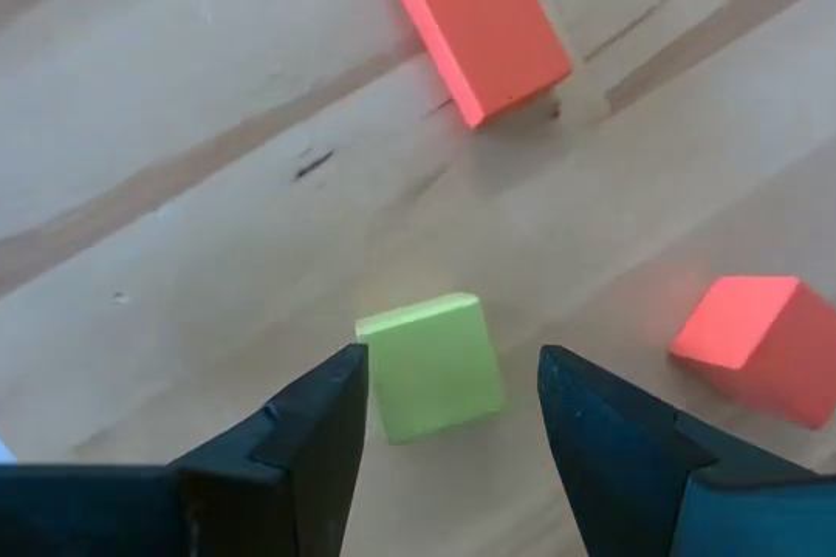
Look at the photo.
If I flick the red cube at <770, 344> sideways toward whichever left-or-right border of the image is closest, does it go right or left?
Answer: Right.
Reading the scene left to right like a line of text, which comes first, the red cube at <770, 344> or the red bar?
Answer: The red bar.
